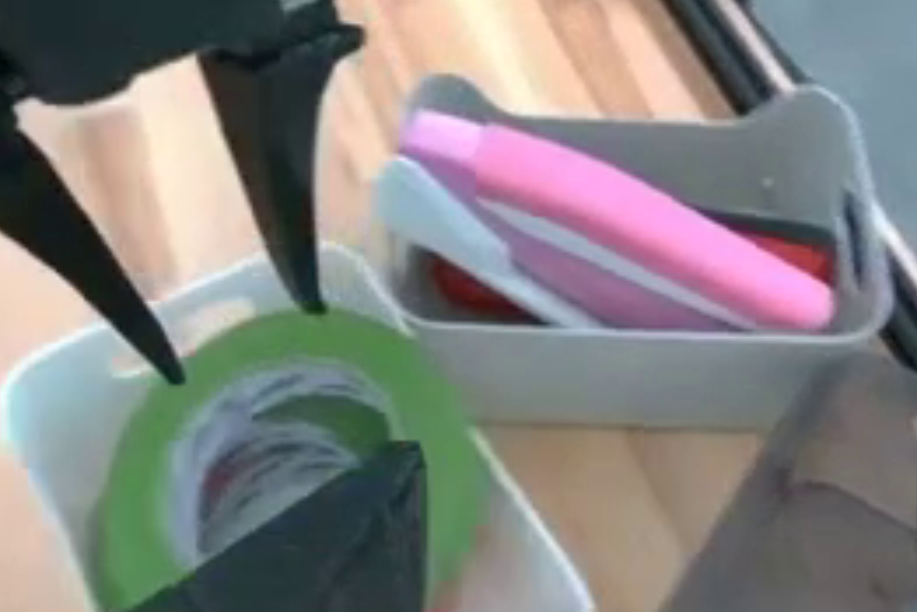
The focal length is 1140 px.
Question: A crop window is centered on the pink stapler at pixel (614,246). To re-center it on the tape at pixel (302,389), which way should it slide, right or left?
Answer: left

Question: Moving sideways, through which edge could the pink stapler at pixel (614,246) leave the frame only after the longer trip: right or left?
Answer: left

